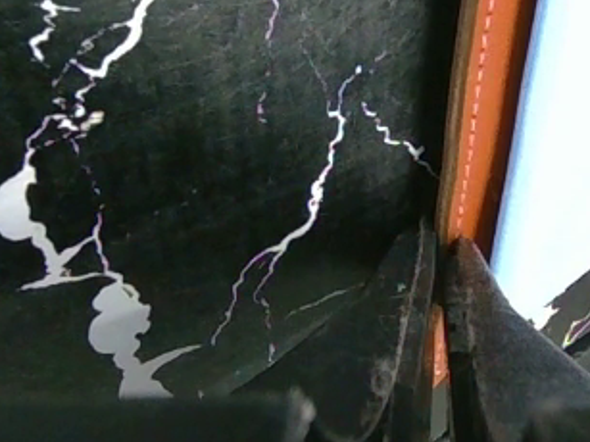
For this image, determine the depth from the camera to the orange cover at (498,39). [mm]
116 millimetres
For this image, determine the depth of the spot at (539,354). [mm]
87 millimetres
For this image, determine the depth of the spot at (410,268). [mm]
120 millimetres
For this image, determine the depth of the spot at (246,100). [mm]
108 millimetres
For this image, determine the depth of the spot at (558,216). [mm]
151 millimetres
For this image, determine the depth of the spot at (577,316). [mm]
216 millimetres
